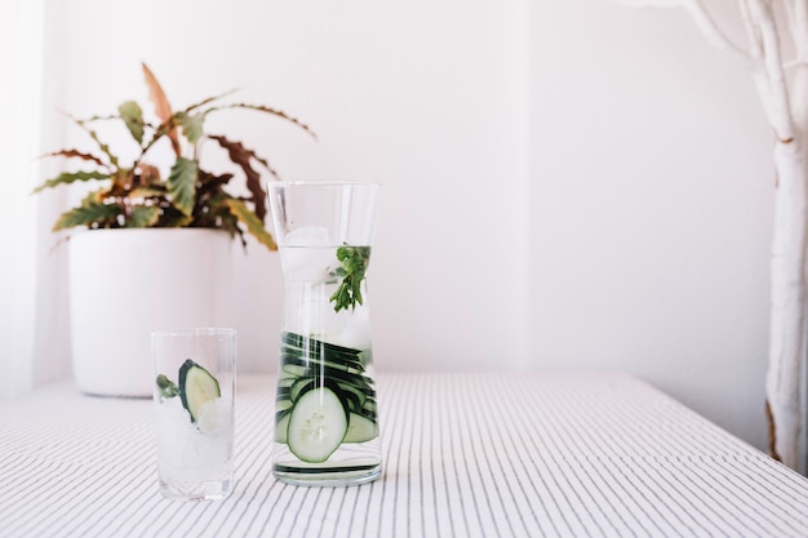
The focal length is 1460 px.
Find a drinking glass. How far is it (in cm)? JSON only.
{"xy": [194, 410], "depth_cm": 113.8}
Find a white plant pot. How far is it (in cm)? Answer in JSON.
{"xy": [141, 299], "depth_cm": 175.7}
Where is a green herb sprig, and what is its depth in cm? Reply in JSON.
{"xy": [350, 276], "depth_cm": 118.5}
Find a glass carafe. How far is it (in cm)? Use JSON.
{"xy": [324, 334], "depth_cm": 117.9}
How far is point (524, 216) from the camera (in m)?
2.104
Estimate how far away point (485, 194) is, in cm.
213.4
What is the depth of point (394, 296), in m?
2.136
